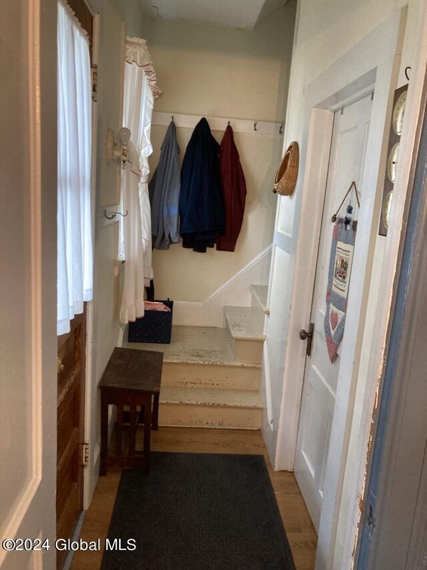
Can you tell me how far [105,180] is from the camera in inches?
78.6

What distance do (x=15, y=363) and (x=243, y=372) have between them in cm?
231

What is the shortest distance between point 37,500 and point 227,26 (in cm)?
332

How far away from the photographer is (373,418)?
807mm

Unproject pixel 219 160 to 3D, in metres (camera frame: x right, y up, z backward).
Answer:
(0.05, 0.96, -3.27)

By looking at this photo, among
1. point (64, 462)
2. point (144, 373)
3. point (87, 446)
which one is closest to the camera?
point (64, 462)

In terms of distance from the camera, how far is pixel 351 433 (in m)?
1.50

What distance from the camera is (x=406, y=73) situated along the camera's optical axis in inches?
47.7

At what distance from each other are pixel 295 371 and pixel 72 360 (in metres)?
1.19

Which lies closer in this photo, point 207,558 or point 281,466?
point 207,558

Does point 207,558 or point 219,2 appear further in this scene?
point 219,2

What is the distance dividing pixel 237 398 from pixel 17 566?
218 centimetres

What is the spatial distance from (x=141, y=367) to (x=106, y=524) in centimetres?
78

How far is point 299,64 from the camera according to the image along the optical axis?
2357mm

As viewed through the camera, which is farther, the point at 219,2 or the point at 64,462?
the point at 219,2

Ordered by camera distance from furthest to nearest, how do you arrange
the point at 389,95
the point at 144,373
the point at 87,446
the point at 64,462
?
the point at 144,373 → the point at 87,446 → the point at 64,462 → the point at 389,95

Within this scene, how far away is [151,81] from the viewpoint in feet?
8.40

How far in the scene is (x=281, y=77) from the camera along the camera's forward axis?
3275mm

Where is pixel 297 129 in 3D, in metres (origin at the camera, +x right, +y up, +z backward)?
(0.47, 0.86, -2.36)

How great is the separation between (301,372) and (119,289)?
116 cm

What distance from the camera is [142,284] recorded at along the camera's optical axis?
2461 mm

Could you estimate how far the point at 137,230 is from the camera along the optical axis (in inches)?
92.8

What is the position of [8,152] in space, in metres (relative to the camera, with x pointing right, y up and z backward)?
(-0.31, 0.20, -0.64)
